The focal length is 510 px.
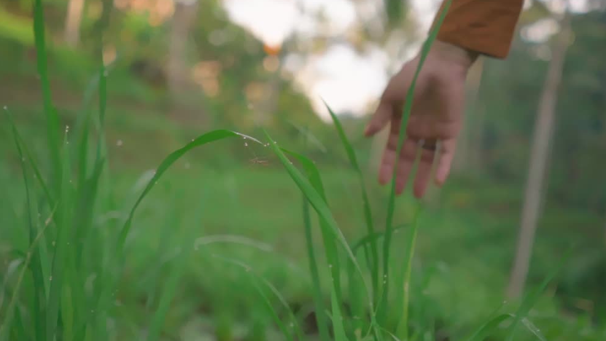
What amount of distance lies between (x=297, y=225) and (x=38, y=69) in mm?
5640

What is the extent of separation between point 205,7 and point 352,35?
18.1 ft

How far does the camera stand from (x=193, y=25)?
1913 cm

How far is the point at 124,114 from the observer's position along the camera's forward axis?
11.0 metres

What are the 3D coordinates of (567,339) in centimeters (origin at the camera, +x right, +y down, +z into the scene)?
(63, 40, 120)

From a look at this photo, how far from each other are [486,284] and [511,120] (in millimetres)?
9733

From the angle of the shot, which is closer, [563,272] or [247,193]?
[563,272]

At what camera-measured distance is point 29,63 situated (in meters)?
11.4

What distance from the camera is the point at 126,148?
31.0 feet

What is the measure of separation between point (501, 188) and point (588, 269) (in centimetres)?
1082

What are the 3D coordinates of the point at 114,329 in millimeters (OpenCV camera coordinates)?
(-380, 321, 1035)

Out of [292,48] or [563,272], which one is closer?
[563,272]

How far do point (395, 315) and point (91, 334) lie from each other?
1.97 ft

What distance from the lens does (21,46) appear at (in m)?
12.3

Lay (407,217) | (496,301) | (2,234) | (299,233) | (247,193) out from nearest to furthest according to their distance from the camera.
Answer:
(2,234)
(496,301)
(299,233)
(247,193)
(407,217)

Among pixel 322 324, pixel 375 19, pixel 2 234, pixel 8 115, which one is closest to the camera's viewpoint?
pixel 8 115

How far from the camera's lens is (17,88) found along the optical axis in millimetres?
10008

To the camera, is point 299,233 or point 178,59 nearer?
point 299,233

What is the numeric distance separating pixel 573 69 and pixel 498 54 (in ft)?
34.6

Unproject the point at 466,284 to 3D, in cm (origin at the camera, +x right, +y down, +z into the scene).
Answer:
(139, 97, 431)

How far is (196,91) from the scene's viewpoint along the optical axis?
14889 millimetres

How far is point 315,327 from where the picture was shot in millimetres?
1514

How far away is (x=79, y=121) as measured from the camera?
0.76 m
